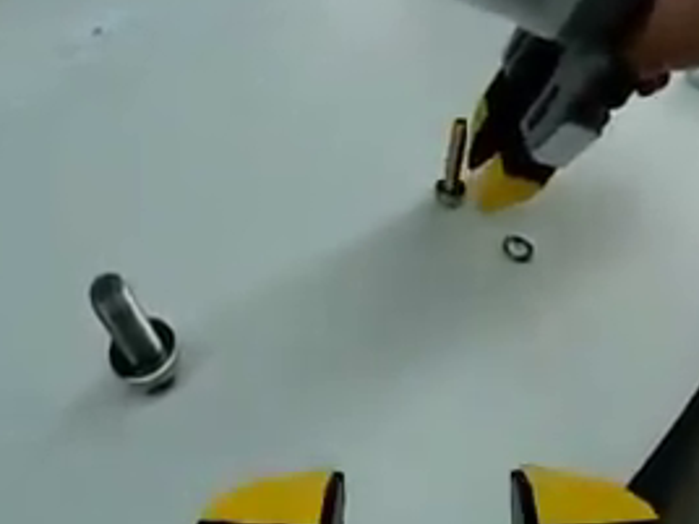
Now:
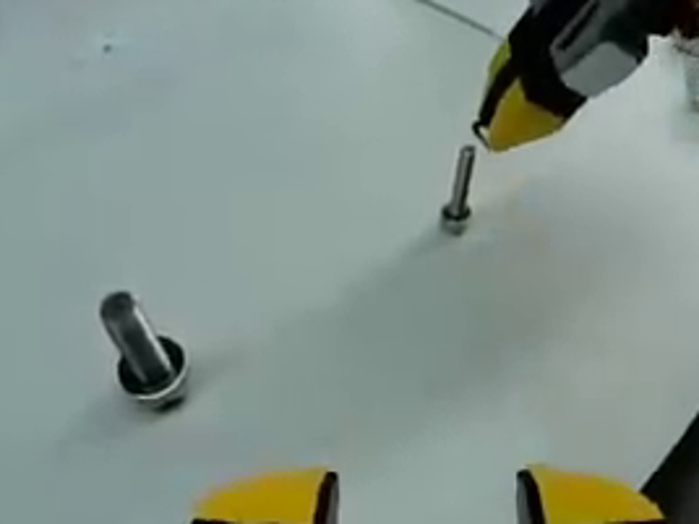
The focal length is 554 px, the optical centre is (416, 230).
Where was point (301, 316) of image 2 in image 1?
[293, 296]
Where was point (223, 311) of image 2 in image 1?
[214, 293]
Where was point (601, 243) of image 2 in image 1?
[596, 218]
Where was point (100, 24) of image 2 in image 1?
[89, 10]
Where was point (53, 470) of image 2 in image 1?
[47, 458]
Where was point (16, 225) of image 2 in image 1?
[8, 213]
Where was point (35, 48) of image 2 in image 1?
[24, 36]
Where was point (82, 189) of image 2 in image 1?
[72, 174]
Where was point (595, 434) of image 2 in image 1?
[593, 411]
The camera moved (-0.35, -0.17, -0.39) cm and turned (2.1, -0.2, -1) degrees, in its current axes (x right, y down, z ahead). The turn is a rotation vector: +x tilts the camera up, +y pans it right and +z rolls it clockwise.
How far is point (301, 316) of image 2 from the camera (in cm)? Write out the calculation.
Match in image 1: (293, 296)
Lens distortion: small
With the camera's turn undone = (293, 296) rotated by (-2.1, 0.2, 1) degrees = (293, 314)
Disparity in x = 293 - 301 = -8 px, too small to triangulate
Depth: about 29.5 cm
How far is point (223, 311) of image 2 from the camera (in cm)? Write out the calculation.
Match in image 1: (214, 293)
Lens distortion: too large to triangulate
Depth: about 29.1 cm
